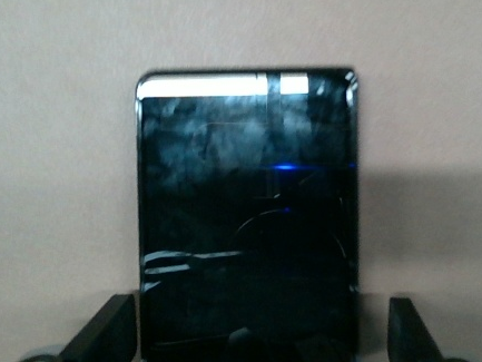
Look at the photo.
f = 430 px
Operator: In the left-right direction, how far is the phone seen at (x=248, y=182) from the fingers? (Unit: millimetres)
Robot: left 4 millimetres
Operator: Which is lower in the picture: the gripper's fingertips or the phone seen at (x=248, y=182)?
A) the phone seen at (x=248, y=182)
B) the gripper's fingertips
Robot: B
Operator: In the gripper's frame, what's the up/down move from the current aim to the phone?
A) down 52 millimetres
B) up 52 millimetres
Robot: B
